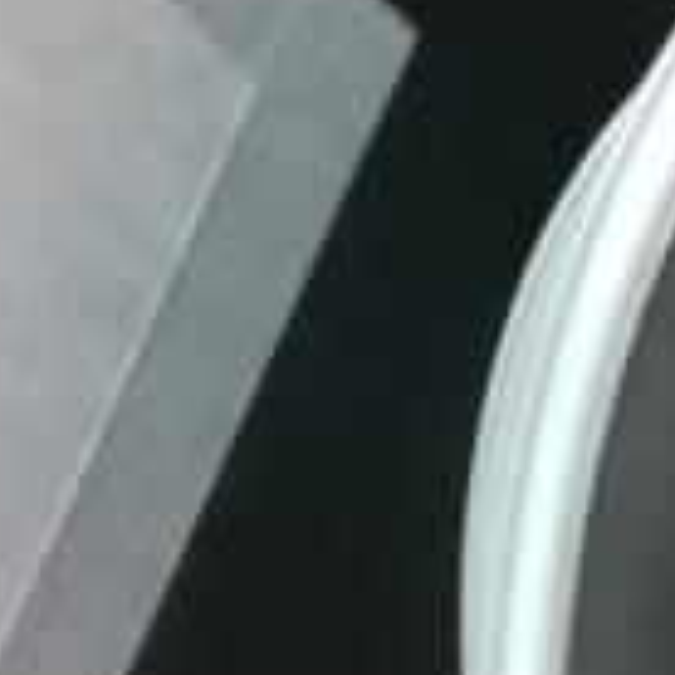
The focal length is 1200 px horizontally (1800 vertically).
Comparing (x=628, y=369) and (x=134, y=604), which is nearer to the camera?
(x=628, y=369)

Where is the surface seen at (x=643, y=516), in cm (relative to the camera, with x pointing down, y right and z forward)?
(2.6, 6.7, 26.1)

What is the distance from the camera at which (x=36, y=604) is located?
0.446m

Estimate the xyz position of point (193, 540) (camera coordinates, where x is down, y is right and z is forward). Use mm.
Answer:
(50, -53, 443)

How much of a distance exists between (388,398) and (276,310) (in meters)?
0.047

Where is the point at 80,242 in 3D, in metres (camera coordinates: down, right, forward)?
(-0.023, -0.094, 0.450)

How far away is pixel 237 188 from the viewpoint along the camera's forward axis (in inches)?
17.63

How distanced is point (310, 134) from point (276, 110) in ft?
0.046

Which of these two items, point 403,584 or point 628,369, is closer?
point 628,369

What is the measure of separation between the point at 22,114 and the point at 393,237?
0.140 metres

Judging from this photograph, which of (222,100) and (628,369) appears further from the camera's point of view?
(222,100)

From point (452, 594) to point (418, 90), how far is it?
4.90 inches

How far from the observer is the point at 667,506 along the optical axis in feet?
0.856

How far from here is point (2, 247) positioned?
0.452 metres

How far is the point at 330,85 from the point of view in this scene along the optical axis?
44.7 cm

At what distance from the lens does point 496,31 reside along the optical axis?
443mm

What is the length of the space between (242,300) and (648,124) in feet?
0.708

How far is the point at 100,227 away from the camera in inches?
17.72

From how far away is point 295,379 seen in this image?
443mm

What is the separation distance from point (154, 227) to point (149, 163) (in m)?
0.016

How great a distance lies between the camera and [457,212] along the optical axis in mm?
441
